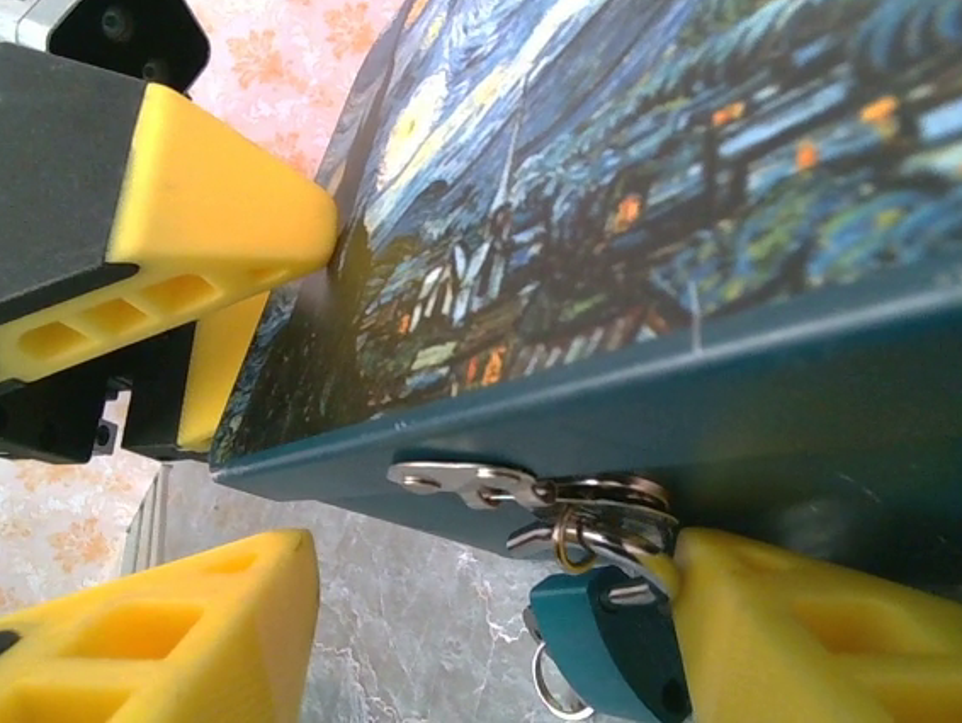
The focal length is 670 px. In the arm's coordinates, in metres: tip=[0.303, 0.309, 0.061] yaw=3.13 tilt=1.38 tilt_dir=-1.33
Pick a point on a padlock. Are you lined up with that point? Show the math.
Padlock: pixel (597, 655)
Where the gripper would land if lowered vertically: (571, 585)
Offset right in the picture ≈ -0.002 m
Offset up in the picture ≈ -0.008 m
Picture right, in the arm's axes = (cos(yaw), sin(yaw)) = (cos(3.13), sin(3.13)) = (-1.000, 0.012)
Picture up, in the arm's axes = (-sin(yaw), cos(yaw)) = (-0.012, -1.000)
Move = offset right × picture right + offset up × picture up = -0.002 × (-1.000, 0.012) + (-0.008) × (-0.012, -1.000) = (0.002, 0.008) m
Target = tip + move = (0.303, 0.309) + (0.002, 0.008) = (0.305, 0.317) m
Distance to move = √(0.002² + 0.008²) = 0.008 m
Lined up (within 0.02 m)? 0.008 < 0.02, so yes
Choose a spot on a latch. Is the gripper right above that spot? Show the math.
Latch: pixel (469, 485)
Where the gripper would land if lowered vertically: (571, 585)
Offset right in the picture ≈ 0.018 m, ignoring height (the point only appears left of the landing spot because of the viewpoint)
Offset up in the picture ≈ -0.003 m
Picture right, in the arm's axes = (cos(yaw), sin(yaw)) = (cos(3.13), sin(3.13)) = (-1.000, 0.012)
Picture up, in the arm's axes = (-sin(yaw), cos(yaw)) = (-0.012, -1.000)
Move = offset right × picture right + offset up × picture up = 0.018 × (-1.000, 0.012) + (-0.003) × (-0.012, -1.000) = (-0.018, 0.003) m
Target = tip + move = (0.303, 0.309) + (-0.018, 0.003) = (0.285, 0.312) m
Distance to move = √((-0.018)² + 0.003²) = 0.018 m
Lined up (within 0.02 m)? 0.018 < 0.02, so yes
